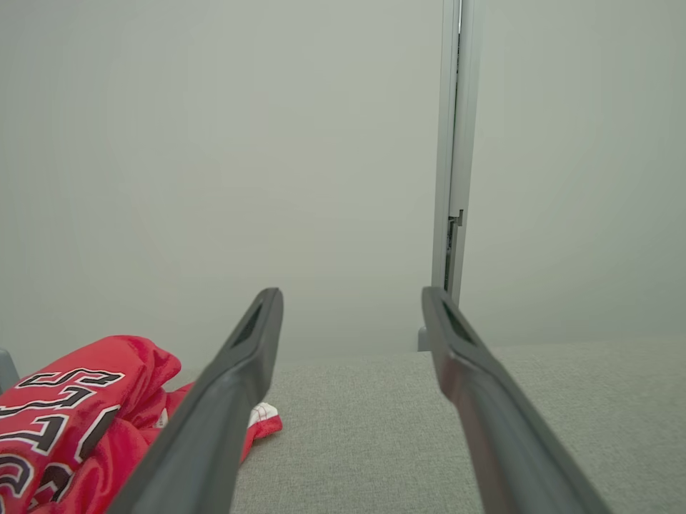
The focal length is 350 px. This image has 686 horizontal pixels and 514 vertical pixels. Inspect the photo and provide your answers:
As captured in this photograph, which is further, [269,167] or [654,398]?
[269,167]

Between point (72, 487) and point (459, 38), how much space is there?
76.5 centimetres

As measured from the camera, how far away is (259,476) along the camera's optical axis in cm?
28.0

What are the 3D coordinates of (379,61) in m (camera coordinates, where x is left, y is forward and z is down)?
(-0.063, 0.614, -0.348)

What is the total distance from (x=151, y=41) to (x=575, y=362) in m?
0.798

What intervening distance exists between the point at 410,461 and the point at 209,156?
1.929ft

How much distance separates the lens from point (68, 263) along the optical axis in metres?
0.701

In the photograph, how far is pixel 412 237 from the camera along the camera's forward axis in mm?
719

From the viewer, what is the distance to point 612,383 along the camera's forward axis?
366mm

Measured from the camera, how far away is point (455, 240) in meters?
0.729

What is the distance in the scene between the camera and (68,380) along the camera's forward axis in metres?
0.265

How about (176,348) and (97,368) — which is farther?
(176,348)

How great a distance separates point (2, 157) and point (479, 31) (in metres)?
0.888

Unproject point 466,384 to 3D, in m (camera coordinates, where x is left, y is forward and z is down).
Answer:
(-0.025, 0.072, 0.026)

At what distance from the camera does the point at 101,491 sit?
22.2 cm

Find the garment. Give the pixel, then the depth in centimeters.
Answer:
[46, 421], 22.3 centimeters

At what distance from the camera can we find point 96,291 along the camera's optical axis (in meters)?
0.723

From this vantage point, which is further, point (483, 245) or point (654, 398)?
point (483, 245)
